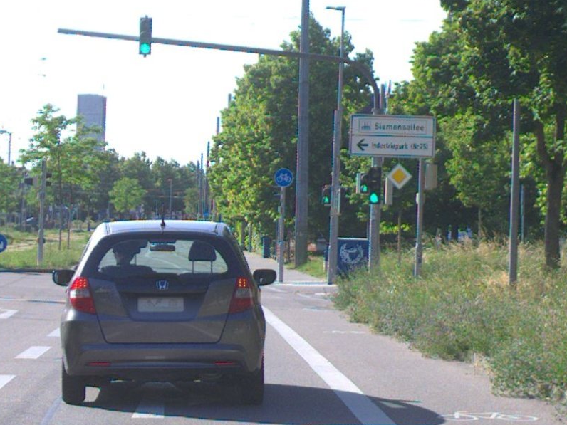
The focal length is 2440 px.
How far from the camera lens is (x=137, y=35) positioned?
53001 mm

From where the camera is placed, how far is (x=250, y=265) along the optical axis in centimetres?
1913

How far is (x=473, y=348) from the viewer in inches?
1089

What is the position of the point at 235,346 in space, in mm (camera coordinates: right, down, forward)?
(-375, 1036, 18952)

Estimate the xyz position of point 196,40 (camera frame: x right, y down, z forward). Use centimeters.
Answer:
(-190, -372, 5308)

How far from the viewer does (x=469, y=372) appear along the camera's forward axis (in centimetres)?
2535

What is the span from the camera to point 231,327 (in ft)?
62.2

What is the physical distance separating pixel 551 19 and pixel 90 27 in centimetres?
2009

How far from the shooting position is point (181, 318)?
1898 centimetres

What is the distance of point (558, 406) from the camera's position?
67.2 feet

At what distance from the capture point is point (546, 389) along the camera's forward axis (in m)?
21.3

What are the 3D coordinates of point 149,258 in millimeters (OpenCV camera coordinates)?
(-1140, 391, 20820)

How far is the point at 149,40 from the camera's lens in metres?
53.1
